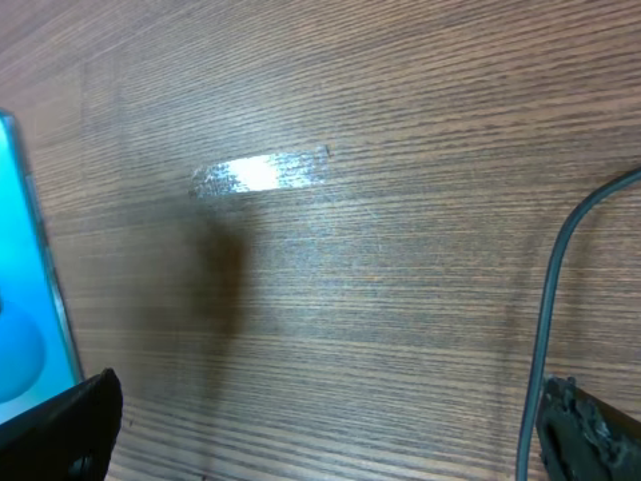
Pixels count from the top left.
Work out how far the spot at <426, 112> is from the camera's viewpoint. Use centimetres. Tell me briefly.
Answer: In this image, the depth of the spot at <426, 112> is roughly 18.2 centimetres.
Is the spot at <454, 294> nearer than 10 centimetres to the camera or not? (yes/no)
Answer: No
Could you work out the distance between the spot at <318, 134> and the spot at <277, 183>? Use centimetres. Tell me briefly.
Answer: The straight-line distance between the spot at <318, 134> and the spot at <277, 183> is 3.2 centimetres.
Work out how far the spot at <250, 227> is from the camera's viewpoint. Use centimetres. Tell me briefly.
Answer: Measured from the camera, the spot at <250, 227> is 22.7 centimetres away.
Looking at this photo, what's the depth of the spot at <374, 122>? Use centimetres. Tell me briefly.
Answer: From the lens, the spot at <374, 122> is about 19.4 centimetres away.
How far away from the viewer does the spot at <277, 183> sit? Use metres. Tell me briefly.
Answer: Measured from the camera, the spot at <277, 183> is 0.219 metres away.
